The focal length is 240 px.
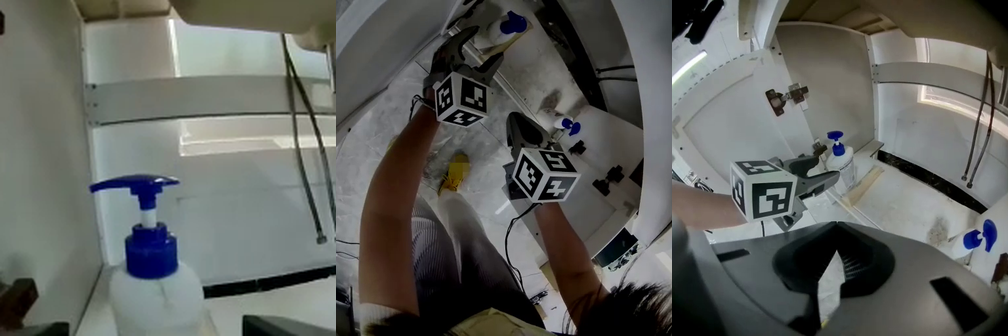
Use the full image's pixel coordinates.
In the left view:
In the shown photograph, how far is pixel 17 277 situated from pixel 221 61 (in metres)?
0.543

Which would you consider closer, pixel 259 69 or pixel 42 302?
pixel 42 302

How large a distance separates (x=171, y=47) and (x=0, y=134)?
444 mm

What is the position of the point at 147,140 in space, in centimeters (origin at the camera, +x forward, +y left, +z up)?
(52.6, 4.5, 6.0)

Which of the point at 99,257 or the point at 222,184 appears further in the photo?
the point at 222,184

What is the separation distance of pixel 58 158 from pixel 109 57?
308 millimetres

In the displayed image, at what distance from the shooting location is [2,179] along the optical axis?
0.519 ft

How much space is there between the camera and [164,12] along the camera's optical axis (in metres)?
0.496

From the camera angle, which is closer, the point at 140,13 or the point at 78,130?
the point at 78,130

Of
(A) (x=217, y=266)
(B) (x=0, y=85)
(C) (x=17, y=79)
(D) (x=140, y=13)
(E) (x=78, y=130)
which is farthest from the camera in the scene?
(A) (x=217, y=266)

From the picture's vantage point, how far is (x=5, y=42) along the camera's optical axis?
17.4 cm

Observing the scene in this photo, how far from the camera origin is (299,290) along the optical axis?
1.013 ft

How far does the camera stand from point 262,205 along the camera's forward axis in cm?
55.2

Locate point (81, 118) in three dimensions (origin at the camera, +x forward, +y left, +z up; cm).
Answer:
(42.2, 15.4, 9.2)

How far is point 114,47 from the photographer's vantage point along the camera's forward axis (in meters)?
0.500

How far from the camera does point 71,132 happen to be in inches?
14.02

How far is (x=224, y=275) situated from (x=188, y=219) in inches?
6.88

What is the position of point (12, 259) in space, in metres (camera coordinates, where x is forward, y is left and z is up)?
(0.153, 0.116, -0.066)

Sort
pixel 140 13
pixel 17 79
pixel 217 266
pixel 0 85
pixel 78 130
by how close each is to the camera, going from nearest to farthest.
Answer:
pixel 0 85
pixel 17 79
pixel 78 130
pixel 140 13
pixel 217 266

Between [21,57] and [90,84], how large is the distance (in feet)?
0.921

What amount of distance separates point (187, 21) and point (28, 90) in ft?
0.951

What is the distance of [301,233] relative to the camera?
562mm

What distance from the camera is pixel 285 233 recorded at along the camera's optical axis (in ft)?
1.832
